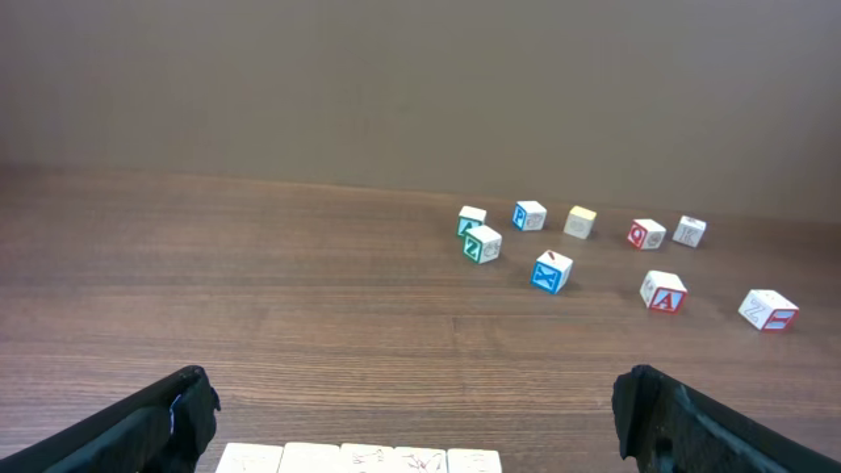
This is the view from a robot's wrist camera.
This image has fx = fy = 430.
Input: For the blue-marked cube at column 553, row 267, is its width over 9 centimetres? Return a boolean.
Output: false
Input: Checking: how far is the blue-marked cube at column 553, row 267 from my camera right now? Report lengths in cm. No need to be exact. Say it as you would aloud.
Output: forty-three centimetres
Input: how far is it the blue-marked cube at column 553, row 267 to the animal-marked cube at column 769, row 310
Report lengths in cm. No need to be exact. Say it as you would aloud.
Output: twenty-one centimetres
